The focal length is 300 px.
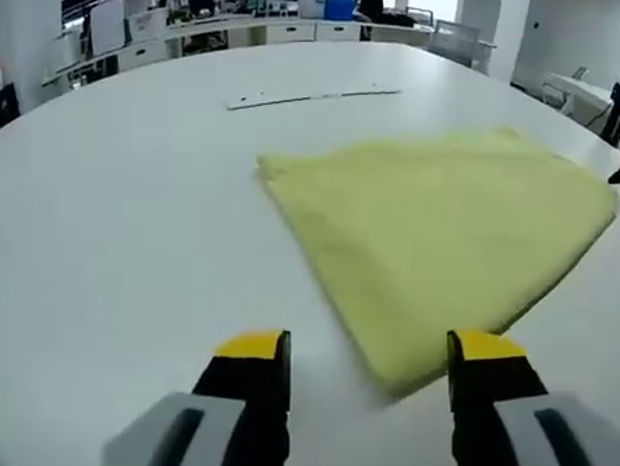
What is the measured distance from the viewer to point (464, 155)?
0.275 metres

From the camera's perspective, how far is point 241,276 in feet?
0.593

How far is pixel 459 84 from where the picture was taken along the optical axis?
1.754 feet

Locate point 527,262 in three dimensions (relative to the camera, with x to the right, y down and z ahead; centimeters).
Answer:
(15.7, 2.6, 17.3)

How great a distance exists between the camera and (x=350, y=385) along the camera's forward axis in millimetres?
131

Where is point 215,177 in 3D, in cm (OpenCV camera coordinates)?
(-8.8, -4.8, 25.8)

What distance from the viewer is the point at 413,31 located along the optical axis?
2.401m

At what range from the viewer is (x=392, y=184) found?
0.768ft

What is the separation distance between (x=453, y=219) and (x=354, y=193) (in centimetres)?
8.0

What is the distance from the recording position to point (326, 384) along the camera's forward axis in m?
0.132

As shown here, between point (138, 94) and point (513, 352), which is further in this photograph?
point (138, 94)

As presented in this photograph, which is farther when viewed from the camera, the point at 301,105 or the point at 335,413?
the point at 301,105

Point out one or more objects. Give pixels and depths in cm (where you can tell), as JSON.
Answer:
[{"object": "yellow cloth", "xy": [443, 240], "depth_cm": 19.1}, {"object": "white table", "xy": [103, 230]}]

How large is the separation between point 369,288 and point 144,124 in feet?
1.273

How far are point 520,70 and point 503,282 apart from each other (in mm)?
5578

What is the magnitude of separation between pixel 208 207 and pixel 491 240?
0.222 metres

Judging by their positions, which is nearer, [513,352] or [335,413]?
[513,352]

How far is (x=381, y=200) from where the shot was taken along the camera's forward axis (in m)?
0.220
